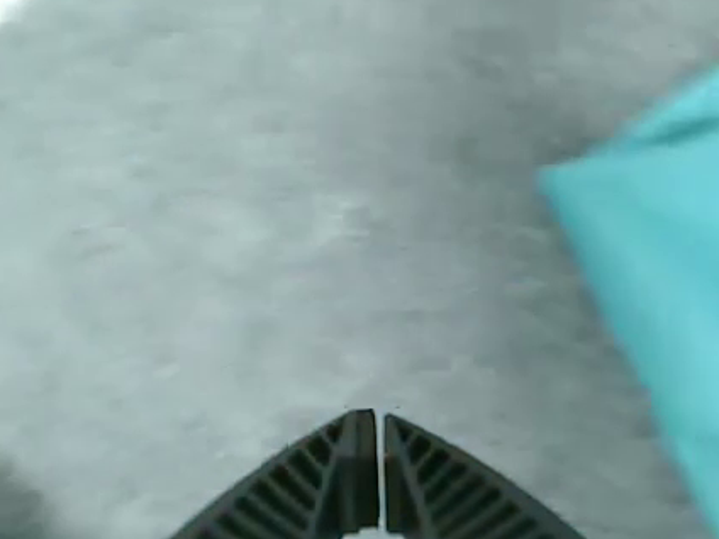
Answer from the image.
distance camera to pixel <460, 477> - 0.112 metres
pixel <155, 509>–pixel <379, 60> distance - 0.192 metres
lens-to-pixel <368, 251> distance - 0.290 metres
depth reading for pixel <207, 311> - 0.302 metres
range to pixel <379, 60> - 0.302 metres
